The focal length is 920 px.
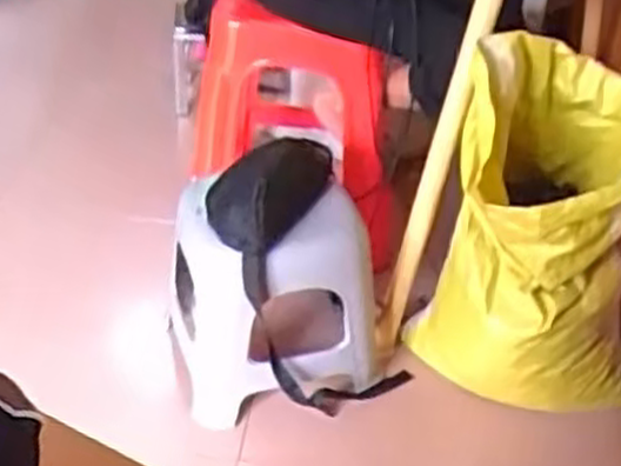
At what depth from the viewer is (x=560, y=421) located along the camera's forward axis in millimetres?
1553

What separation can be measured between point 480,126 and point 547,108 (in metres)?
0.230

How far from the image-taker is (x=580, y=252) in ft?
4.190

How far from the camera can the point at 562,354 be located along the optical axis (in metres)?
1.407

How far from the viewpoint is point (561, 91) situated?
1.378m

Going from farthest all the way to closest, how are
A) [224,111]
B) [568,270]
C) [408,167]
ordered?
[408,167] → [224,111] → [568,270]

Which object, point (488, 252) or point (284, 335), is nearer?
point (488, 252)

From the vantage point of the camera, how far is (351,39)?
1.569 meters

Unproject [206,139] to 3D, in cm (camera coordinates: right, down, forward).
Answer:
(-18.7, -16.9, 170.5)

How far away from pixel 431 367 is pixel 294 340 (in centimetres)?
25.4

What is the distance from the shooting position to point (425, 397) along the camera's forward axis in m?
1.575

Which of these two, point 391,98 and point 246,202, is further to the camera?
point 391,98

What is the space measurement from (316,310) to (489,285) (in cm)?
28.9

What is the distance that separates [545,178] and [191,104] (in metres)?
1.027

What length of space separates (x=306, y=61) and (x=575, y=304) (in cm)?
62.3

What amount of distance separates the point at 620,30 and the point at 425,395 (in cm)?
84.2

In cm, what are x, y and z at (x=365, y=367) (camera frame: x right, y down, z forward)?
(9.0, 22.2, 150.8)

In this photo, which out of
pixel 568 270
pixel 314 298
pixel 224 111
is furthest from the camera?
pixel 224 111

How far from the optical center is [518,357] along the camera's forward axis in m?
1.403

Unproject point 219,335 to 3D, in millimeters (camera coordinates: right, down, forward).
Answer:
(-143, 163, 1472)

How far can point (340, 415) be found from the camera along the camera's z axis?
1.510 metres

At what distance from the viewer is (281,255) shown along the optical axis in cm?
138.4
